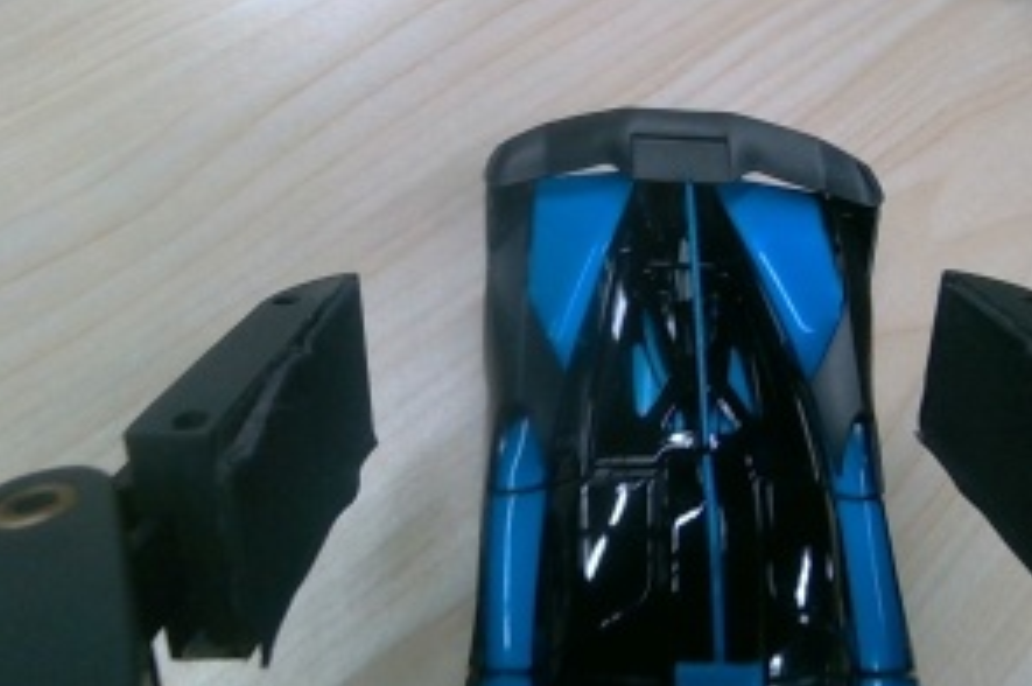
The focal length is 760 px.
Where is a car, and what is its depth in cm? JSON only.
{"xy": [687, 565], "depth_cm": 9.7}
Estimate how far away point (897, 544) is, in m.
0.140
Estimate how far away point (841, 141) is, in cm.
17.8
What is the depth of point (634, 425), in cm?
10.4
